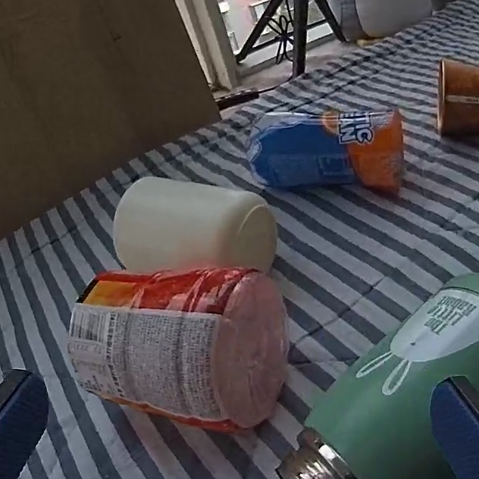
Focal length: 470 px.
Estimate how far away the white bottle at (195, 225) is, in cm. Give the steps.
True size ≈ 11.3 cm
Edges: (114, 225), (275, 225)
Apparent size = 275 - 114 = 161 px
Depth = focal length · true size / apparent size = 470 · 11.3 / 161 = 33.0 cm
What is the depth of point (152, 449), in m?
0.244
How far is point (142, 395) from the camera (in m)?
0.220
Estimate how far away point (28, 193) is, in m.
0.508
